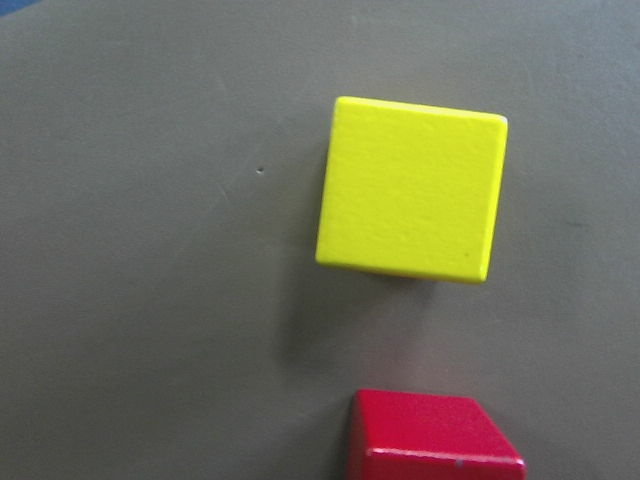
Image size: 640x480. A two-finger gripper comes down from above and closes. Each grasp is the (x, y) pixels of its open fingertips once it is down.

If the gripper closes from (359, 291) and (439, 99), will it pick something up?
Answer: Yes

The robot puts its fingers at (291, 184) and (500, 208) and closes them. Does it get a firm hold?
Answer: Yes

